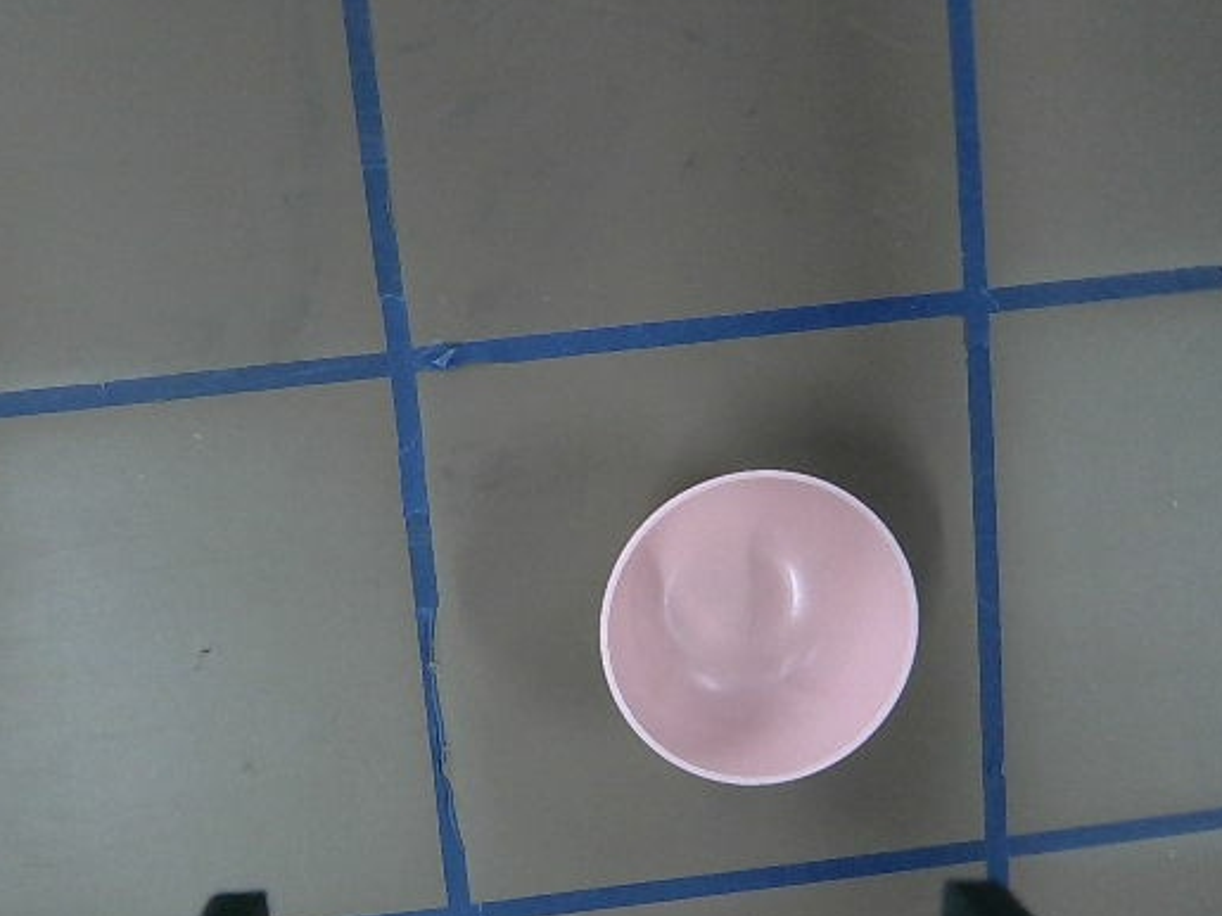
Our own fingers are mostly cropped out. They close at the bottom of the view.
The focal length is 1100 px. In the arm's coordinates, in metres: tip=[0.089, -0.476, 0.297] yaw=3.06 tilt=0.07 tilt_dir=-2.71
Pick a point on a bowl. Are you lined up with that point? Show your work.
Bowl: at (762, 601)
Where the gripper would land: (512, 605)
Offset right in the picture: about 0.104 m
Offset up in the picture: about 0.000 m
Picture right, in the arm's axes = (cos(yaw), sin(yaw)) = (cos(3.06), sin(3.06)) = (-0.997, 0.082)
Picture up, in the arm's axes = (-sin(yaw), cos(yaw)) = (-0.082, -0.997)
Move = offset right * picture right + offset up * picture up = 0.104 * (-0.997, 0.082) + 0.000 * (-0.082, -0.997) = (-0.104, 0.009) m
Goal = tip + move = (0.089, -0.476) + (-0.104, 0.009) = (-0.015, -0.467) m
Length of the move = sqrt((-0.104)^2 + 0.009^2) = 0.104 m
Lined up (within 0.02 m)? 0.104 >= 0.02, so no
